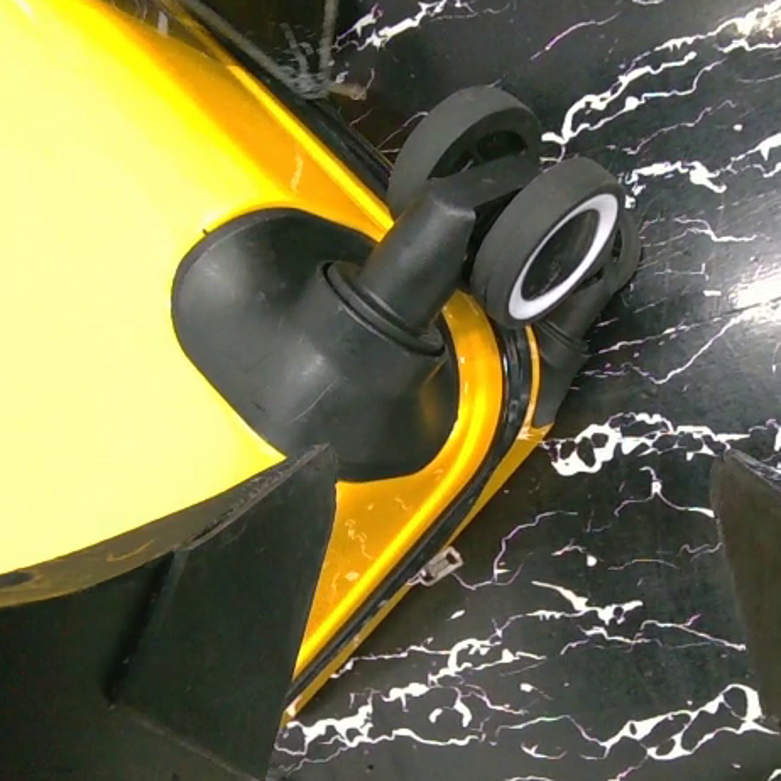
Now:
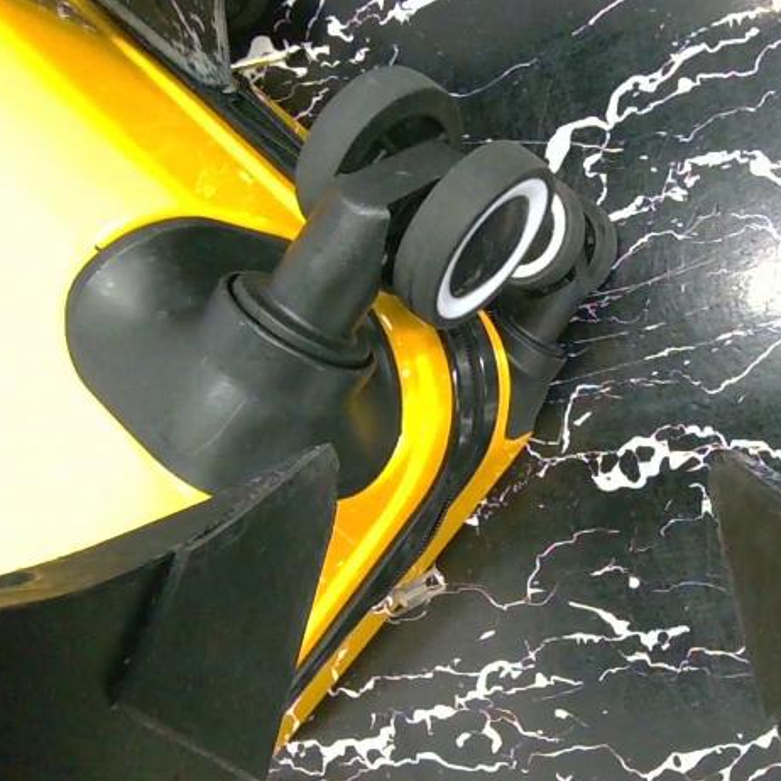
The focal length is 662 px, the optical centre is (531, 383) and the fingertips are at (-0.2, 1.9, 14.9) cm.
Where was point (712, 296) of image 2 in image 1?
[658, 294]
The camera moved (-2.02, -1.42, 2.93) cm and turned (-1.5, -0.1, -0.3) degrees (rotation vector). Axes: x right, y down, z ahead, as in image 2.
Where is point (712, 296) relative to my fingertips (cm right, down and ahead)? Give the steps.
Match in image 1: (658, 294)
Lens distortion: small
Without the rotation = (658, 294) rotated by (1.5, 0.1, 0.3) degrees = (660, 277)
Parallax in x = 660 - 712 = -52 px
Pixels from centre = 660 - 531 = 129 px
Depth = (focal length · move right - pixels from centre · move ahead) / parallax = (662 · (-2.02) - 129 · 2.93) / (-52) = (-1337.24 - 377.97) / (-52) = -1715.21 / (-52) = 33.0 cm
Right of the camera = (x - centre x) · depth / focal length = (712 - 531) · 33.0 / 662 = 9.0 cm
Down from the camera = (y - centre y) · depth / focal length = (296 - 383) · 33.0 / 662 = -4.3 cm
Offset = (right, down, depth) - fingertips = (9.0, -4.3, 33.0) - (-0.2, 1.9, 14.9) = (9.2, -6.2, 18.1) cm
Between the fingers? no
